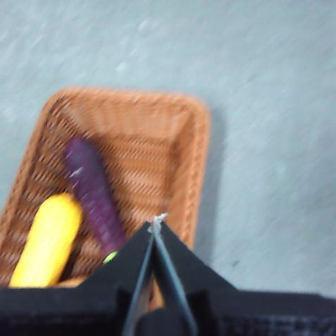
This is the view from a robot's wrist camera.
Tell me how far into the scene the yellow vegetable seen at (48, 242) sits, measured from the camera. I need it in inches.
12 in
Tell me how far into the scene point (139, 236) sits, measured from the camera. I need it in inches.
4 in
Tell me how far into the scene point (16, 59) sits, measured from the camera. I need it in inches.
19 in
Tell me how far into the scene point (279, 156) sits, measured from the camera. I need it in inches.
15 in
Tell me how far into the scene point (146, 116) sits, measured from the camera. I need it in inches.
15 in
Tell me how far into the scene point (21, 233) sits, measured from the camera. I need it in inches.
13 in
